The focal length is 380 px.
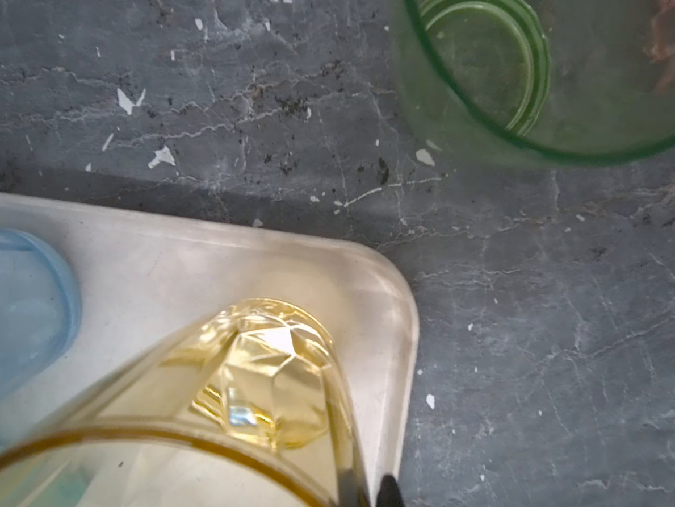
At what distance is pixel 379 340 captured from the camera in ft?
0.559

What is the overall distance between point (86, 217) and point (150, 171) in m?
0.031

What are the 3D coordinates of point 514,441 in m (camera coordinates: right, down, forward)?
(0.088, 0.087, 0.177)

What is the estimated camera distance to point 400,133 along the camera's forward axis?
0.165 metres

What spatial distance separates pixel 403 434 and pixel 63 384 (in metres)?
0.154

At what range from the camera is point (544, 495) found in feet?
0.589

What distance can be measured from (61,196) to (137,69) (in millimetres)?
60

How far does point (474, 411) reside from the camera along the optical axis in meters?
0.177

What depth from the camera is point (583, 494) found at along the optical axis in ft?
0.586

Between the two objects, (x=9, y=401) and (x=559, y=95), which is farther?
(x=9, y=401)

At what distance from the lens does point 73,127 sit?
171 millimetres

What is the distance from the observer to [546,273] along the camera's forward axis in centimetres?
16.8

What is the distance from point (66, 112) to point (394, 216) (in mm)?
141

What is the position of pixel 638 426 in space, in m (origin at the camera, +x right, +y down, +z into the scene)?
(0.151, 0.081, 0.173)

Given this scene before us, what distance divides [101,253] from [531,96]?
7.60 inches

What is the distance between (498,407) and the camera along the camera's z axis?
6.92 inches

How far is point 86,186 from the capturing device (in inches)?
6.84

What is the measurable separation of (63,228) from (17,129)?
42 millimetres

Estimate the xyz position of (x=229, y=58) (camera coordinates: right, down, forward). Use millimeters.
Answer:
(-43, -74, 165)
